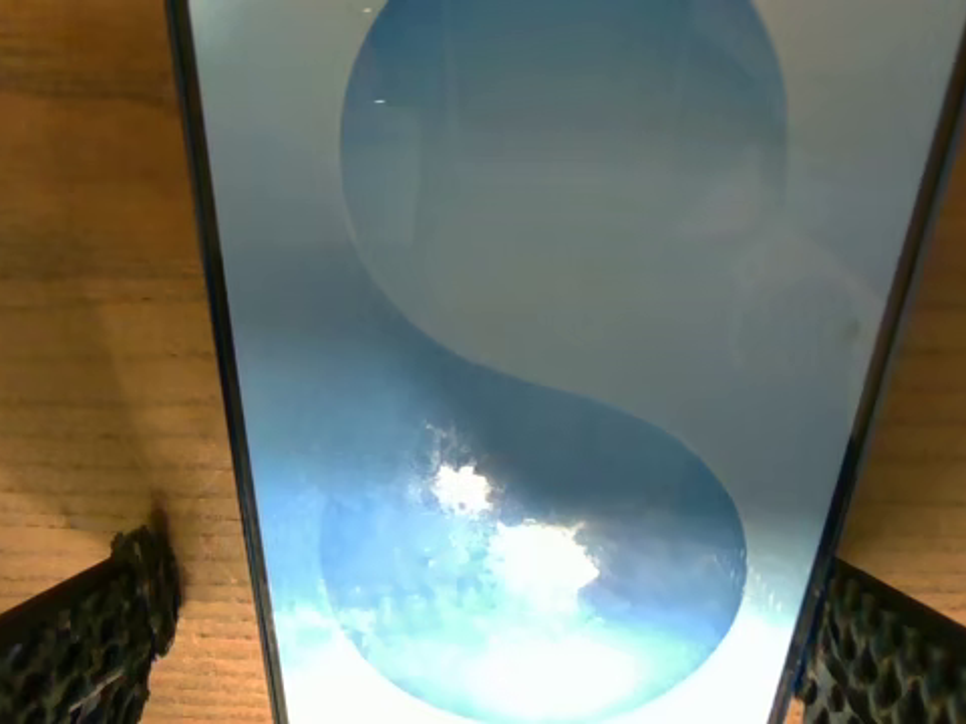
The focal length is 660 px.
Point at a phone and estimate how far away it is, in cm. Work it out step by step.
Position in the image: (532, 302)
Edge pixels: (220, 361), (888, 361)
Apparent span = 888 − 220 = 668 px
True span ≈ 8.0 cm
Depth = focal length × true span / apparent span = 660 × 8.0 / 668 = 7.9 cm
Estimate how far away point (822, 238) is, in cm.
7.0
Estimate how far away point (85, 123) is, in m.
0.073
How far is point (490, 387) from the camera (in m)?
0.076
